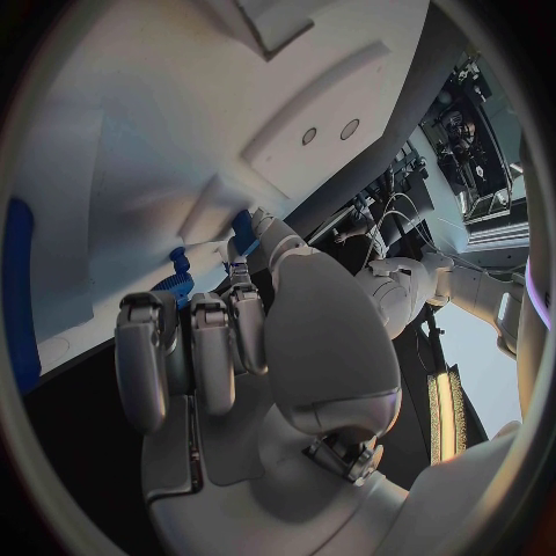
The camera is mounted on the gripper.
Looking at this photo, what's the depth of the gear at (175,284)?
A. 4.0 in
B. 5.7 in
B
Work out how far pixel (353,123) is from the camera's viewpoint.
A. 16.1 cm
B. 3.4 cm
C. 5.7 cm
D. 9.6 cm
D
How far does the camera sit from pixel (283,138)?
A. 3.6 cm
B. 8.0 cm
B
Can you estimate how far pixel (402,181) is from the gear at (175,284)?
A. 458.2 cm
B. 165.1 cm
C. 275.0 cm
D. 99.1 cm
B
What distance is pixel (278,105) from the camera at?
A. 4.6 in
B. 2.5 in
B
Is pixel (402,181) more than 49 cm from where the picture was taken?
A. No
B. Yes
B
